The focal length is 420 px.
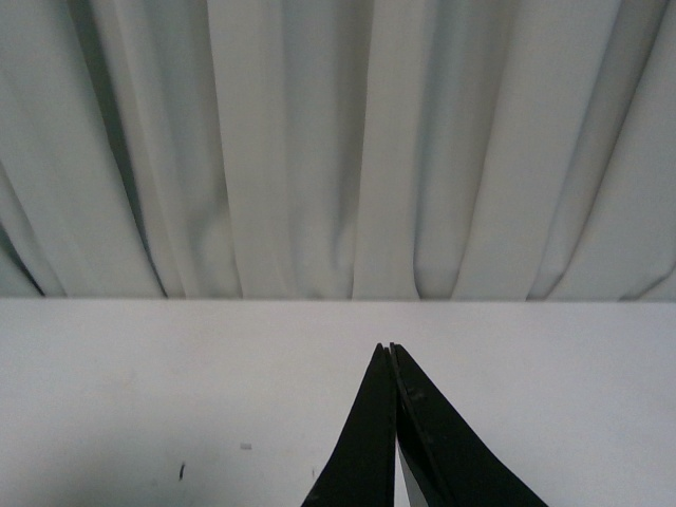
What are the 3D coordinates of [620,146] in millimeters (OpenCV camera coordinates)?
(278, -111, 410)

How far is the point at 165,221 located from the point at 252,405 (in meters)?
0.23

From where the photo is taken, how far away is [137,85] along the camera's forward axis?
37.9 cm

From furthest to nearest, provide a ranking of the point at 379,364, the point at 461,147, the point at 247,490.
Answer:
the point at 461,147, the point at 247,490, the point at 379,364

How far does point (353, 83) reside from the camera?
39.6 centimetres

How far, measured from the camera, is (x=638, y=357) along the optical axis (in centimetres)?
47.3

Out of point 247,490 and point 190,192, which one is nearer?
point 247,490

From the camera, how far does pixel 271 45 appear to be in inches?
13.99

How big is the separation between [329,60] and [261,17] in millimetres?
68

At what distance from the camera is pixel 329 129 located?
1.366 feet

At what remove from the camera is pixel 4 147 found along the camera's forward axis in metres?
0.43

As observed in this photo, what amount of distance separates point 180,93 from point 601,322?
551 mm

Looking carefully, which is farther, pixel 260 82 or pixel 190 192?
pixel 190 192

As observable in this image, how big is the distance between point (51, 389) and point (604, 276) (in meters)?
0.65

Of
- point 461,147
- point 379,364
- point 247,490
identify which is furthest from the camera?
point 461,147

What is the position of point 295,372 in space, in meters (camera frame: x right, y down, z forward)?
(-0.047, 0.123, 0.456)

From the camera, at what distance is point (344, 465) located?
65 millimetres

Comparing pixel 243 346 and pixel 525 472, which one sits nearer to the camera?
pixel 525 472

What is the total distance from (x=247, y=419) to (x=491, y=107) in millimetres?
385

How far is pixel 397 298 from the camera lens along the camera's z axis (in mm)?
554

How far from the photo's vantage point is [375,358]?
3.76 inches

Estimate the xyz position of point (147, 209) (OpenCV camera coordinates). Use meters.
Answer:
(-0.223, -0.057, 0.489)

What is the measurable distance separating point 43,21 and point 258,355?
374 mm
